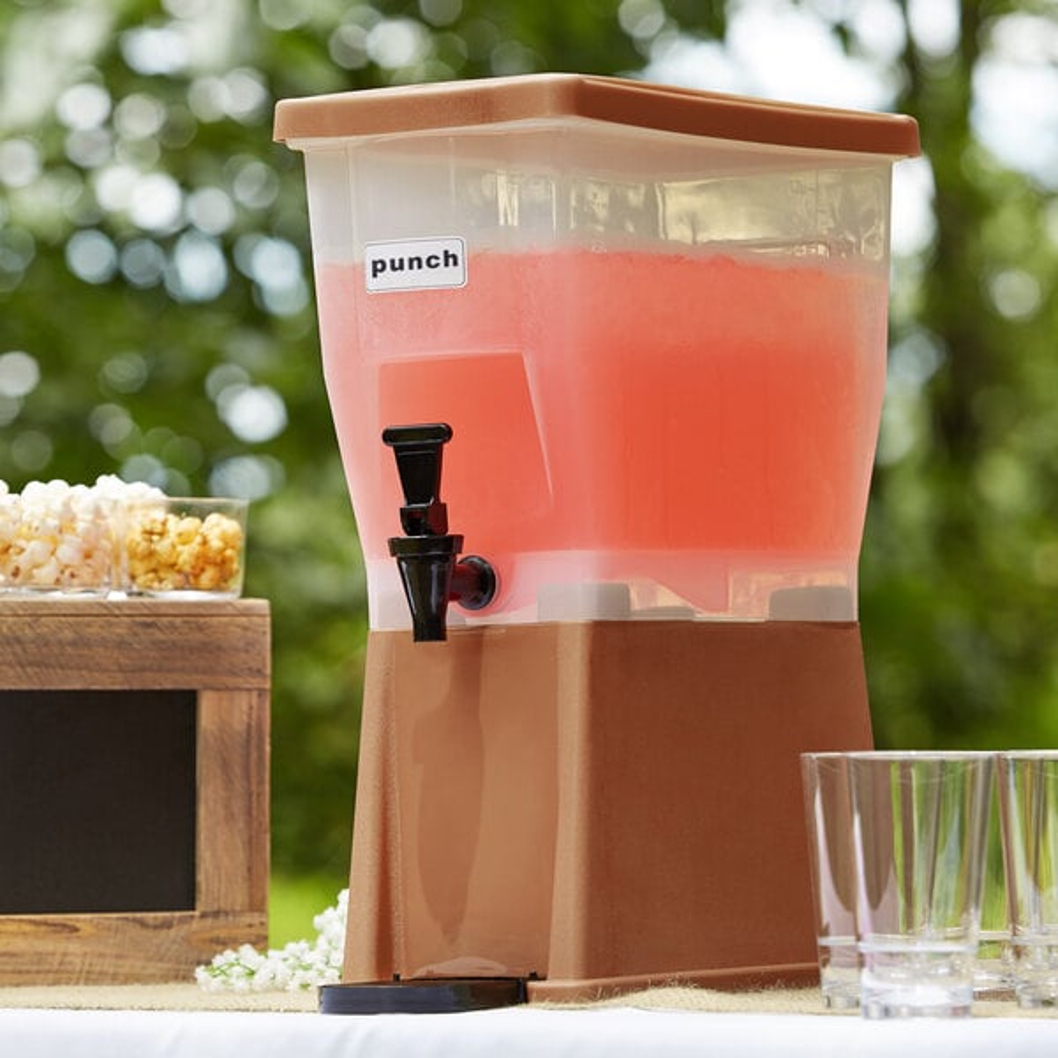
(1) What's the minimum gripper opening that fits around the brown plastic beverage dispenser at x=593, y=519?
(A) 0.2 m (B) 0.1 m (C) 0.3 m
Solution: C
